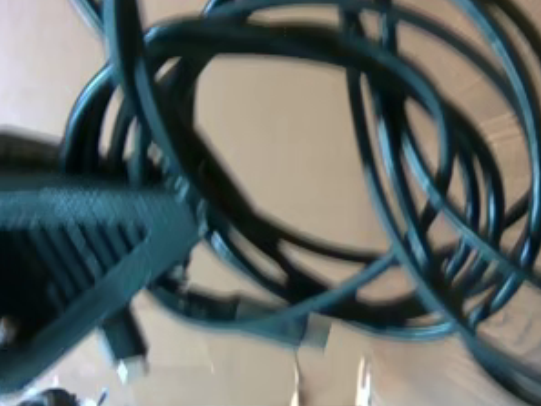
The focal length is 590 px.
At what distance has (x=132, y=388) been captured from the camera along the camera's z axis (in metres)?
0.88

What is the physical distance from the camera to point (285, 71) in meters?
0.92

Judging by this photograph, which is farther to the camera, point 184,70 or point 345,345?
point 345,345

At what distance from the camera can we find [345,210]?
3.019 feet

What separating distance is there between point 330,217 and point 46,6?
1.652ft

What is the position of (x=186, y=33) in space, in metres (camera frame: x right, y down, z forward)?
(-0.018, -0.039, 0.140)

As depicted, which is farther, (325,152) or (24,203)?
(325,152)

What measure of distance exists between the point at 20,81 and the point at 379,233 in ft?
1.81

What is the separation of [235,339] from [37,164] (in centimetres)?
74.0

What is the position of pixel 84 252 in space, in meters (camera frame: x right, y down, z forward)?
(-0.047, 0.013, 0.164)

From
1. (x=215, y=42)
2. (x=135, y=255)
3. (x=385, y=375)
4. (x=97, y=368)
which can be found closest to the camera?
(x=215, y=42)

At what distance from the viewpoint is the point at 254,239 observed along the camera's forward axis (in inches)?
6.31

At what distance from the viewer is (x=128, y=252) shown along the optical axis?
162 mm

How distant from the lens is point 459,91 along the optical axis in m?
0.56

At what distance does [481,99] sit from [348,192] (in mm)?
422

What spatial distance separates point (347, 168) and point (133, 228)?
30.70 inches

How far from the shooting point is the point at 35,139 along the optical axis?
193 millimetres

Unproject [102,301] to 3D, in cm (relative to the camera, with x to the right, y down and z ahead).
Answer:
(-4.3, 2.6, 16.7)

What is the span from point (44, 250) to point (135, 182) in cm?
2.9

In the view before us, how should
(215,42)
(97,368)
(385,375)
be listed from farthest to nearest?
(97,368) → (385,375) → (215,42)

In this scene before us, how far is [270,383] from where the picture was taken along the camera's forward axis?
2.928ft

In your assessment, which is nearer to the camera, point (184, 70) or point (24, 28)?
point (184, 70)

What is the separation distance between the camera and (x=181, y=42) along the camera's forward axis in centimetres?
14.1
